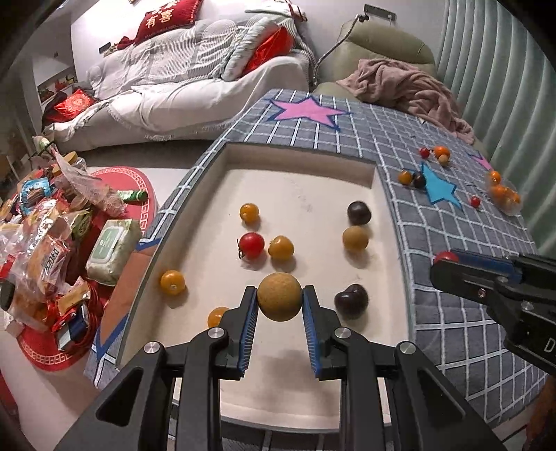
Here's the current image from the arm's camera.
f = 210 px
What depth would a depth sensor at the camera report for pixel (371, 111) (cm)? 49.5
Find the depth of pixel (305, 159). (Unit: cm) 27.0
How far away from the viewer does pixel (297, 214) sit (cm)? 23.1
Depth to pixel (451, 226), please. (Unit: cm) 23.9
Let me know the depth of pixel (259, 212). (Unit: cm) 23.0
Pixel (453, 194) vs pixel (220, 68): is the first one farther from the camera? No.
